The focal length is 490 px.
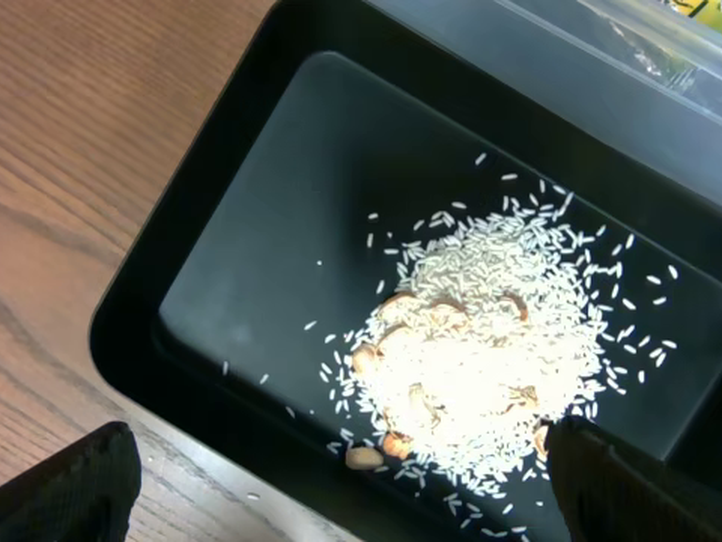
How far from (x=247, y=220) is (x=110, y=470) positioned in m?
0.161

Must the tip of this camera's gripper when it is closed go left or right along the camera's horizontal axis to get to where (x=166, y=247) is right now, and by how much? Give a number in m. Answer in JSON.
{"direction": "left", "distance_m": 0.081}

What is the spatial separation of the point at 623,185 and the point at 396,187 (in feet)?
0.320

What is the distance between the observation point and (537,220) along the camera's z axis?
0.767 feet

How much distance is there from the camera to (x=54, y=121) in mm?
232

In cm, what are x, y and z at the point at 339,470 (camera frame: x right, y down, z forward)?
(-1.1, 9.5, 23.2)

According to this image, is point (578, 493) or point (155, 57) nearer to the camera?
point (578, 493)

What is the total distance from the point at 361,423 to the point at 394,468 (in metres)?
0.027

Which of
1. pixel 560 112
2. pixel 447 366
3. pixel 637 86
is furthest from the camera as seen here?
pixel 447 366

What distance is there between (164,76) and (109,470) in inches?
8.06

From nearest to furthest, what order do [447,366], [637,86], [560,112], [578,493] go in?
[578,493] → [637,86] → [560,112] → [447,366]

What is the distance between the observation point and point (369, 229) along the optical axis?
9.17 inches

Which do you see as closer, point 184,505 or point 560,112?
point 560,112

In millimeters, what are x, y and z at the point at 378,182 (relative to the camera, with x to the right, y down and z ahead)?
(8, -42, 232)

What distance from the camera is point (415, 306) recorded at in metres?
0.231

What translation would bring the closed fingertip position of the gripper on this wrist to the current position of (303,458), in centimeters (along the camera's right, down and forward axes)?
(-2.2, 5.4, 13.3)

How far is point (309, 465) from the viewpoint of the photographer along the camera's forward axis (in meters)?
0.225

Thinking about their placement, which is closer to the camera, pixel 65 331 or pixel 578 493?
pixel 578 493

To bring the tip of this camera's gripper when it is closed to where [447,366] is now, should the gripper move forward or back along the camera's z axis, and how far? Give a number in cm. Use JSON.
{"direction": "forward", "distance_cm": 13.3}

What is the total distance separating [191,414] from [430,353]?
11.1cm

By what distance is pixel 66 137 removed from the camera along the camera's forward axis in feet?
0.762

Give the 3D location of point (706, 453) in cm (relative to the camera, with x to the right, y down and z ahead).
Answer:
(15.7, 8.4, 22.8)

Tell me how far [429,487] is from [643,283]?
14.1cm

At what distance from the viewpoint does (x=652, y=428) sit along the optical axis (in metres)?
0.238

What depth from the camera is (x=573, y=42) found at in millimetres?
161

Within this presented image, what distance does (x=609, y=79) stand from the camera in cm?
17.0

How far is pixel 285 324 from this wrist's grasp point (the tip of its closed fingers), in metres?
0.143
